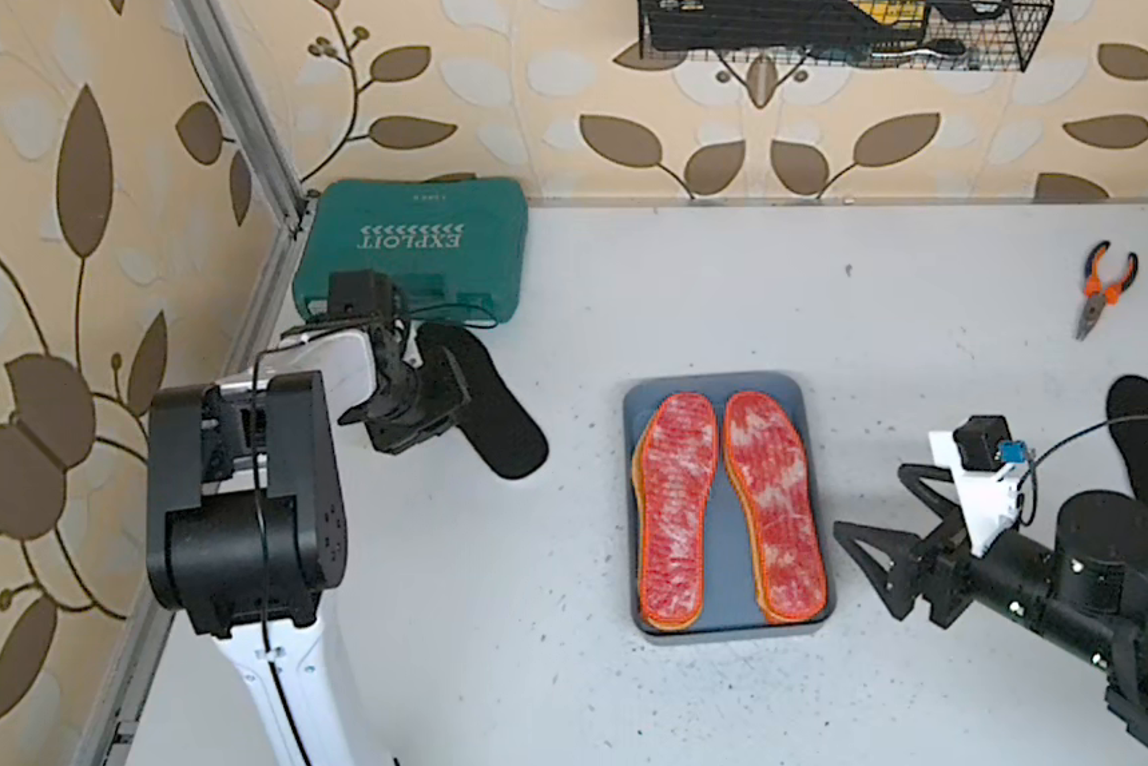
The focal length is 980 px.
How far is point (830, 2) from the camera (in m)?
0.843
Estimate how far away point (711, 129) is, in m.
1.175
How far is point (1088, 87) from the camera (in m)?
1.122
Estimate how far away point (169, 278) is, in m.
1.018
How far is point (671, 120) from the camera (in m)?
1.165
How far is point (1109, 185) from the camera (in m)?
1.250
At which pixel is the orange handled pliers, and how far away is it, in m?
(1097, 292), 1.128 m
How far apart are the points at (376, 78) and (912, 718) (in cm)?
87.0
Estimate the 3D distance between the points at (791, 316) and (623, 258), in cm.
22.9
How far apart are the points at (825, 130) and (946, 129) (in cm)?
14.6
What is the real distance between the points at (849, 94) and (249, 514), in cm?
80.9
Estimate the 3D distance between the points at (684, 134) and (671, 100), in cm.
5.7
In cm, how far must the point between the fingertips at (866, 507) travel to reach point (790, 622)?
17.9
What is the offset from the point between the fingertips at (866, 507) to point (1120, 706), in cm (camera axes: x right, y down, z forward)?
13.0, 9.0, -15.6
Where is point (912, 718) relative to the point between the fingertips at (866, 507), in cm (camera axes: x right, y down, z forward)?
5.4, 20.0, 8.4
